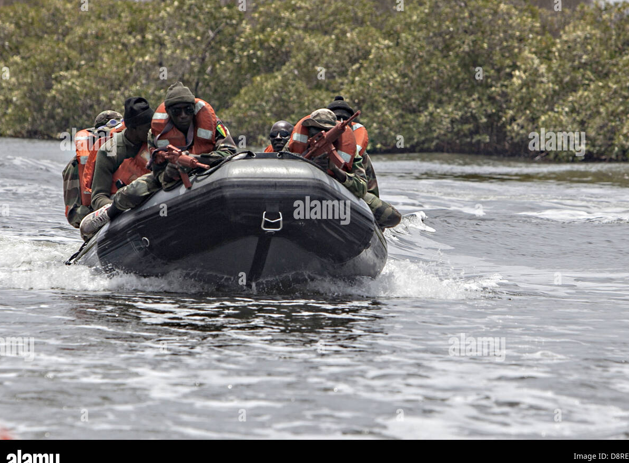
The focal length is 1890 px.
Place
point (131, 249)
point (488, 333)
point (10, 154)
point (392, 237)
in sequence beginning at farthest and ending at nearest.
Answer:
point (10, 154) > point (392, 237) > point (131, 249) > point (488, 333)

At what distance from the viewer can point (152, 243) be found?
12856 mm

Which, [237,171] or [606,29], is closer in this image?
[237,171]

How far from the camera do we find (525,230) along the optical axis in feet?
76.6

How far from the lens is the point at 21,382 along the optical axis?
27.3 ft

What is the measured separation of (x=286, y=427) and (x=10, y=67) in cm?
6230

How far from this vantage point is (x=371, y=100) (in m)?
58.5

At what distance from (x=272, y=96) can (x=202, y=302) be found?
4785 centimetres

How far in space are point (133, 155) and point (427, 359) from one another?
555cm

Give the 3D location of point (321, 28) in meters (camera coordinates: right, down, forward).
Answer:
(0.23, -7.16, 66.83)

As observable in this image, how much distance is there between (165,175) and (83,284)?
1431 millimetres

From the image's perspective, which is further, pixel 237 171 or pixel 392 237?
pixel 392 237

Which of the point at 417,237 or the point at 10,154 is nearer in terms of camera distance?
the point at 417,237

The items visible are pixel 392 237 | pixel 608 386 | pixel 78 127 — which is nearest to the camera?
pixel 608 386

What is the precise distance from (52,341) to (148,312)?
1861 millimetres

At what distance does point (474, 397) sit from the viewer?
816 cm

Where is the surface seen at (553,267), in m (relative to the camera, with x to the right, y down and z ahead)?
(2.21, 0.33, 17.52)

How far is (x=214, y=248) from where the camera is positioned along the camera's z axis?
12.7 m

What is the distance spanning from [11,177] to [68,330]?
74.5ft

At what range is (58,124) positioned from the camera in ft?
218

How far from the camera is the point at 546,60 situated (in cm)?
5686

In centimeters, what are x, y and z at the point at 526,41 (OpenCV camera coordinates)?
(639, -572, 5711)

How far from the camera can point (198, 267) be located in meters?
13.0
